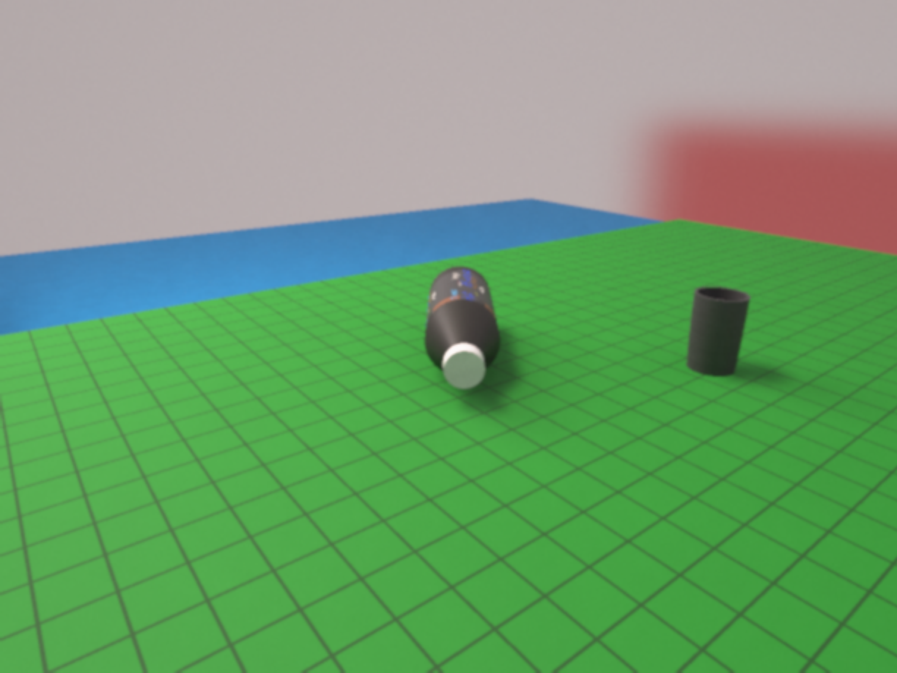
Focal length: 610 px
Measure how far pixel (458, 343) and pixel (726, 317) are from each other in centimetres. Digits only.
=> 22
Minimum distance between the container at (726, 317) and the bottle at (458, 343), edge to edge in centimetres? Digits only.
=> 16
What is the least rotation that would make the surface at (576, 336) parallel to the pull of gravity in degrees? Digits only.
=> 90
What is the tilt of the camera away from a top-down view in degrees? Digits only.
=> 69
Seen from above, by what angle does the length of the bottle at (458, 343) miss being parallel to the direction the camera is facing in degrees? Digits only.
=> 0
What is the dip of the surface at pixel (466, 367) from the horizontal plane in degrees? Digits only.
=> 90
